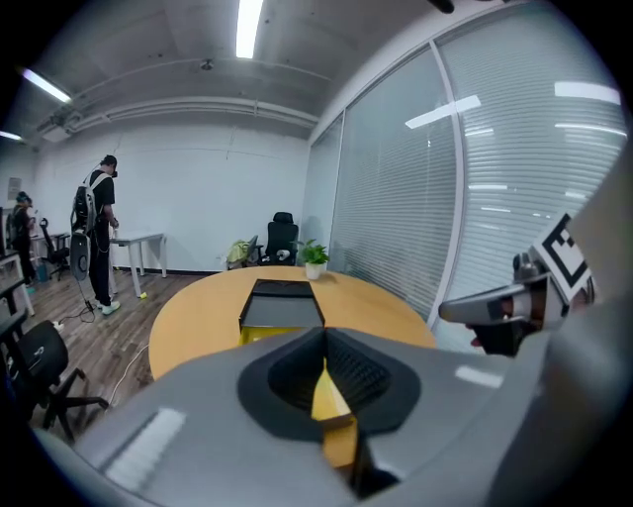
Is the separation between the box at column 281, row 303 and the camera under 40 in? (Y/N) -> Y
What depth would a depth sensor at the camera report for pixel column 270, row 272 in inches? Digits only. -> 33.7
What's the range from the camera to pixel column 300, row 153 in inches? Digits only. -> 96.5
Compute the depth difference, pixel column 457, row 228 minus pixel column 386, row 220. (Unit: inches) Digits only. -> -15.7
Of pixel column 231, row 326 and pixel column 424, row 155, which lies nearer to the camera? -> pixel column 231, row 326
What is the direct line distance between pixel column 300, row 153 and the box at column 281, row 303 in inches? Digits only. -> 111.8
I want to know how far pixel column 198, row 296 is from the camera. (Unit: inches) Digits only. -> 18.4
